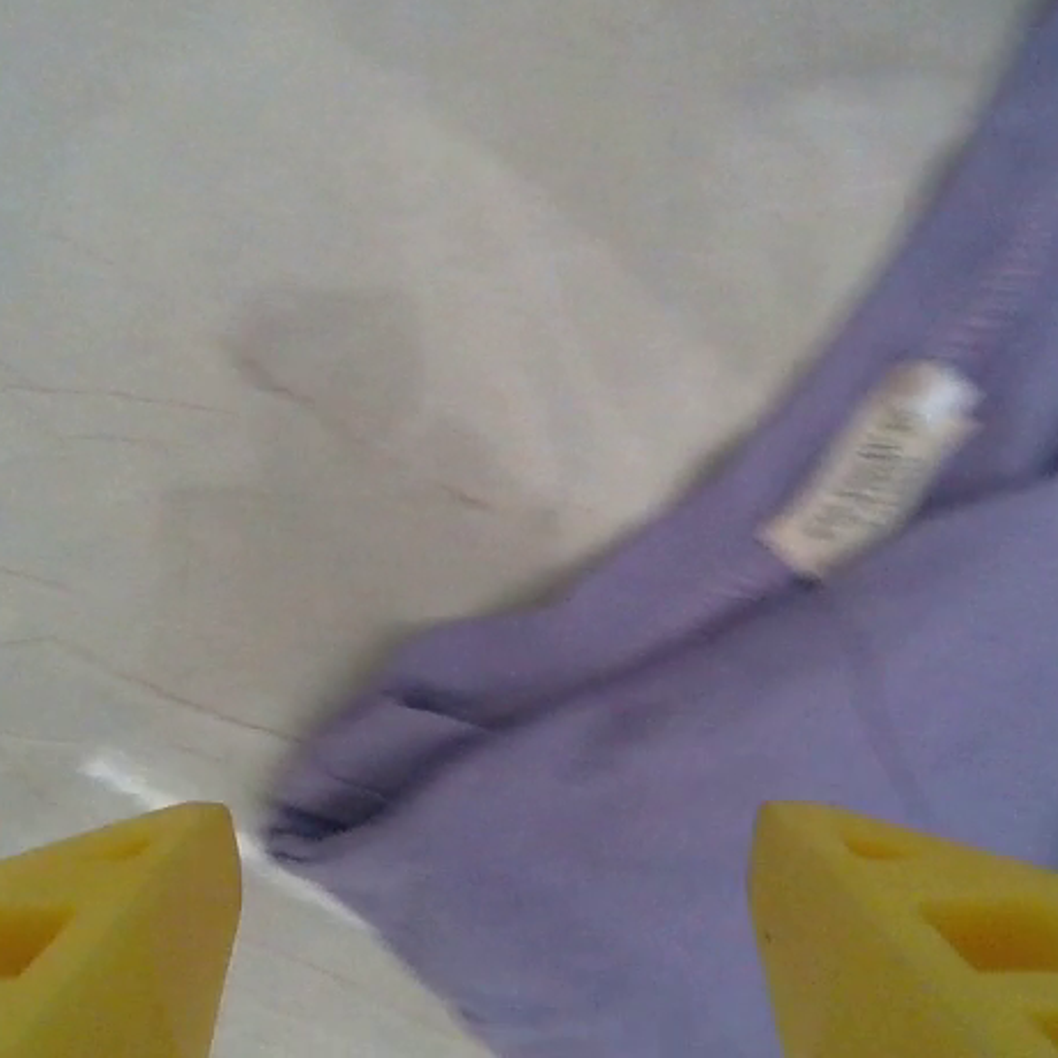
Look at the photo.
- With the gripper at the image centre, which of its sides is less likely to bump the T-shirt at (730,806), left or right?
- left
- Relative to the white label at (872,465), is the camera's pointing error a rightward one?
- no
